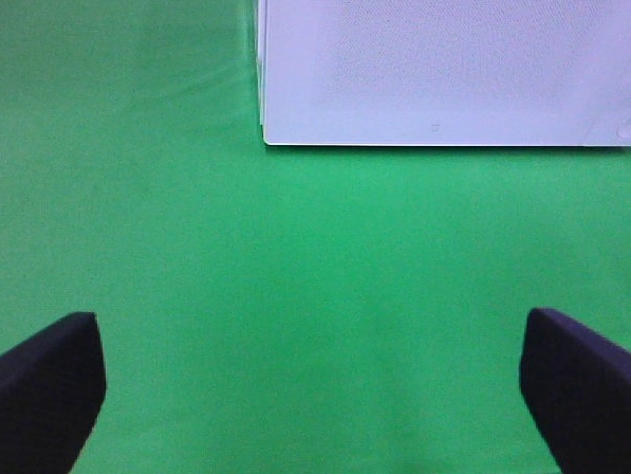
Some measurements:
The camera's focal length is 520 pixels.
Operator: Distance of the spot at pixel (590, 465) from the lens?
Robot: 9.9cm
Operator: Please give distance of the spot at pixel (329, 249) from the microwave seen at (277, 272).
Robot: no microwave in this image
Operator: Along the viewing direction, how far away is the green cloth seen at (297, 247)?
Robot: 44.2cm
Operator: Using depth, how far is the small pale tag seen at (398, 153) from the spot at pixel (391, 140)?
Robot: not in frame
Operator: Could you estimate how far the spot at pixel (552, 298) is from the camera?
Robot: 42.5cm
